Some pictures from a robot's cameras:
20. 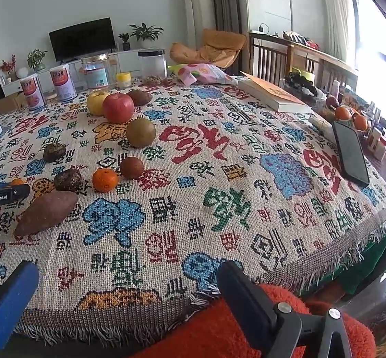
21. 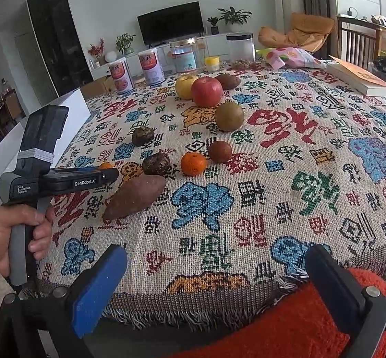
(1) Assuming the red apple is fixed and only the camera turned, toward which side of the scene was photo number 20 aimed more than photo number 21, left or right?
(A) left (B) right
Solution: B
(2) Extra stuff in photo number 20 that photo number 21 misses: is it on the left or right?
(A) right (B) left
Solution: A
